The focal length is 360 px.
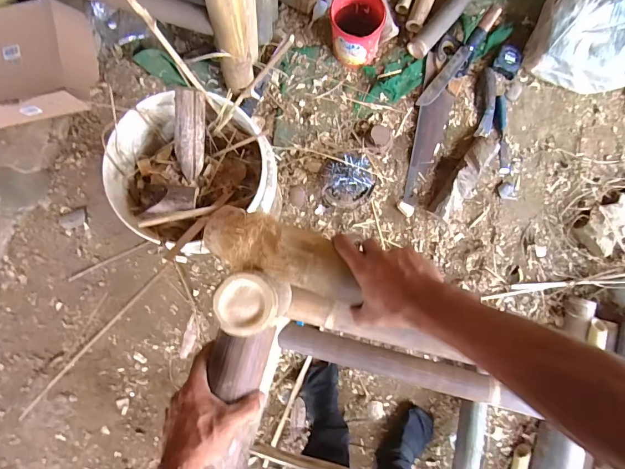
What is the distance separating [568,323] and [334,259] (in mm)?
879

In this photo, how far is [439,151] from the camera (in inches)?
40.74

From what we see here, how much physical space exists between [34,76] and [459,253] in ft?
4.05

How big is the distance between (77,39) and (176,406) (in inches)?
40.03

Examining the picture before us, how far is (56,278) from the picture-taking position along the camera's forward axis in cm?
104.5

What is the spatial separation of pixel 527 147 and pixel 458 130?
20.7 centimetres

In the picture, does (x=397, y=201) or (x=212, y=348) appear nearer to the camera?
(x=212, y=348)

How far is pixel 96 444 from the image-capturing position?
1.02 meters

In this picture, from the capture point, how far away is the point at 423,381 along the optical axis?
2.282ft

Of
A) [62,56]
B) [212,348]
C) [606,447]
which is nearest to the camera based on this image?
[606,447]

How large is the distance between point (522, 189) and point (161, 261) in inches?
41.28

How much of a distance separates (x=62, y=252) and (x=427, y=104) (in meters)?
1.10

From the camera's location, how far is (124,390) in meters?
1.03

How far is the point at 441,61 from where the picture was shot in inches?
39.97

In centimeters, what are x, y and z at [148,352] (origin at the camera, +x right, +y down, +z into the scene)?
(-44.6, 32.3, 103.6)

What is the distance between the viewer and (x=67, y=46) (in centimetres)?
96.2

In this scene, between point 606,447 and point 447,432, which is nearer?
point 606,447

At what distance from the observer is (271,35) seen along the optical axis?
1052 millimetres

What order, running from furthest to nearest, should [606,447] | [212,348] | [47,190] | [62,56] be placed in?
[47,190], [62,56], [212,348], [606,447]

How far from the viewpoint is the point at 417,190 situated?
3.365ft

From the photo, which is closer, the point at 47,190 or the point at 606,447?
the point at 606,447

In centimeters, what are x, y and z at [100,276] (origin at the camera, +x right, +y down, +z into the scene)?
(-57.2, 11.5, 103.4)

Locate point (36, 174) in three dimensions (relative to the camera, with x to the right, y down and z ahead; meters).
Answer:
(-0.740, -0.163, 1.038)
